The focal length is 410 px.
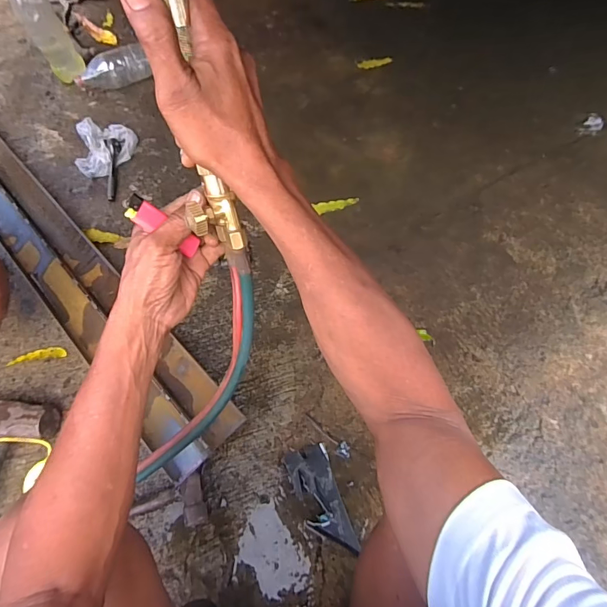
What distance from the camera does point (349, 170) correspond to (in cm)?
106.0

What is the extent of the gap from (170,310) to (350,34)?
4.434 feet

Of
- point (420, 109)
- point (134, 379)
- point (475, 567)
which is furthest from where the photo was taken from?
point (420, 109)

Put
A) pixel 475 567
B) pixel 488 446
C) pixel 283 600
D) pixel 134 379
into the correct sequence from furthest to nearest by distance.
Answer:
pixel 488 446, pixel 283 600, pixel 134 379, pixel 475 567

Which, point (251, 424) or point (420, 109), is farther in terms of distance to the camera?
point (420, 109)

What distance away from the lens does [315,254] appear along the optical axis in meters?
0.319

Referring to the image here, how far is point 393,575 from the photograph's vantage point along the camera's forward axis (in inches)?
13.26

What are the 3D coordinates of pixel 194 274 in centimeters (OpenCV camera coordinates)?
(-10.9, -2.9, 41.2)

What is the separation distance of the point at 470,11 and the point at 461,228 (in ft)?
3.321

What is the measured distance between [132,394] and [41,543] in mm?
125

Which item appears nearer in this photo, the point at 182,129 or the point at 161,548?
the point at 182,129

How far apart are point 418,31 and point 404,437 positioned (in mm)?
1523

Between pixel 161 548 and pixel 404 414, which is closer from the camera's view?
pixel 404 414

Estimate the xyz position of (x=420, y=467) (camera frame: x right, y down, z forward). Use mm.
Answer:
(85, 119, 300)

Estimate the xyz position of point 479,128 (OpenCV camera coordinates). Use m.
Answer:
(0.493, -0.490, 1.158)

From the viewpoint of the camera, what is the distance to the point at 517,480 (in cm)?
68.5

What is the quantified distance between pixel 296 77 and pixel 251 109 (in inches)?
43.72

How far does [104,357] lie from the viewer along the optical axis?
0.362 metres

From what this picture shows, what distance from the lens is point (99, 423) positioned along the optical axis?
35.2 centimetres

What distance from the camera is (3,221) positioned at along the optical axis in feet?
3.278

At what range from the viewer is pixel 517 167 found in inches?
41.47

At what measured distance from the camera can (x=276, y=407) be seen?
772 mm

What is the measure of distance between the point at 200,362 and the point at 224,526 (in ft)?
0.959
